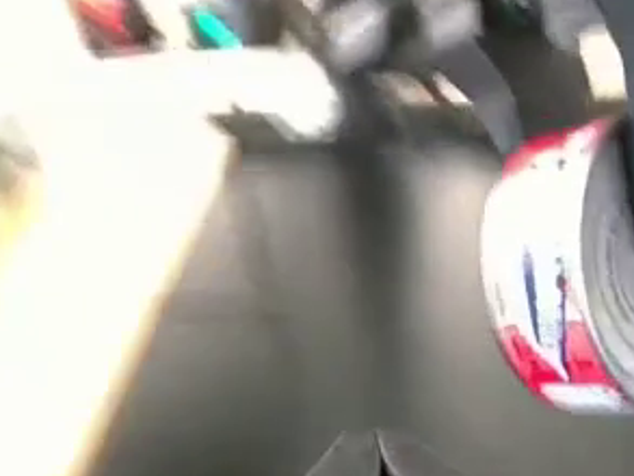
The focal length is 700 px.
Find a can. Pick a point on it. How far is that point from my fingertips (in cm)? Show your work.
Where the fingertips would meet: at (381, 464), depth ≈ 11.0 cm
Can: at (617, 316), depth ≈ 19.2 cm
Forward = object depth - fingertip depth = 19.2 - 11.0 = 8.2 cm
Right of the fingertips ≈ 7.3 cm
Down from the fingertips ≈ -2.6 cm
Distance = √(forward² + right² + down²) = √(8.2² + 7.3² + (-2.6)²) = 11.3 cm
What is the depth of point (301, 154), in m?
0.635
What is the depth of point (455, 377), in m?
0.432
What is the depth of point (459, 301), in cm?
47.6
